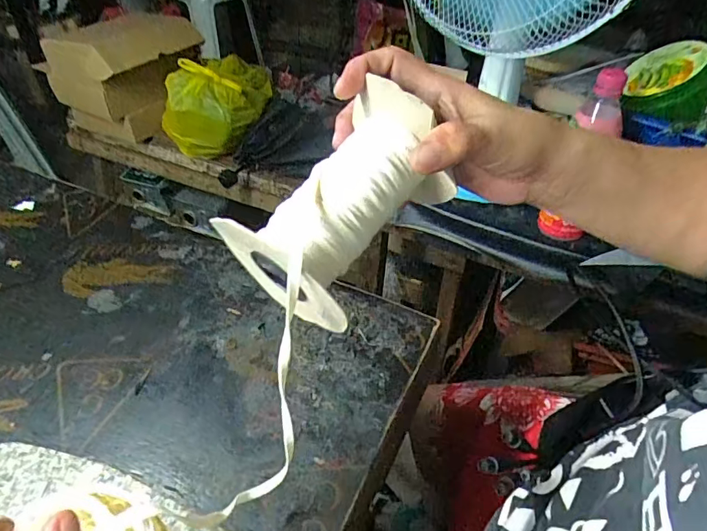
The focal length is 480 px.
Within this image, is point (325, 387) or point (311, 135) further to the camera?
point (311, 135)

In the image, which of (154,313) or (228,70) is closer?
(154,313)

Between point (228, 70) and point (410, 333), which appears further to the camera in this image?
point (228, 70)

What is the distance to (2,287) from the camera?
46.4cm

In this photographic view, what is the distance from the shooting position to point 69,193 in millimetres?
574

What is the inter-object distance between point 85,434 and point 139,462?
2.02 inches

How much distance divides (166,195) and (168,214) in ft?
0.265

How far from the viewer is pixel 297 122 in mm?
1087

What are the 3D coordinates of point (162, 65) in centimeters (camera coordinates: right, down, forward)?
(-44.5, -46.4, 111.1)

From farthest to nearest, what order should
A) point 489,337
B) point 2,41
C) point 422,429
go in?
point 2,41 → point 489,337 → point 422,429

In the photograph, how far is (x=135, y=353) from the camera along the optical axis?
40.2 cm

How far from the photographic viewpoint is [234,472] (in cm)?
32.9

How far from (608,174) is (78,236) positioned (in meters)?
0.505

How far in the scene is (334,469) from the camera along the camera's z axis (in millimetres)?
327

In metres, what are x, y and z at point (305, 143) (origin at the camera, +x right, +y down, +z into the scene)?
(-0.109, -0.279, 1.091)

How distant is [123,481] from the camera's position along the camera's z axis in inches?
12.12

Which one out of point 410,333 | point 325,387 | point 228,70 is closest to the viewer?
point 325,387

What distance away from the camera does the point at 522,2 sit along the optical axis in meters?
0.578

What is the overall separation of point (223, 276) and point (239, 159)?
74.2cm

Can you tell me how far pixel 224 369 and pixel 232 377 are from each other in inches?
0.40

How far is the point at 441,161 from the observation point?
0.240m

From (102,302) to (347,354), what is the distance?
0.239 m

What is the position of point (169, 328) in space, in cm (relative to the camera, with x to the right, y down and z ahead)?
(-16.2, 5.6, 42.1)
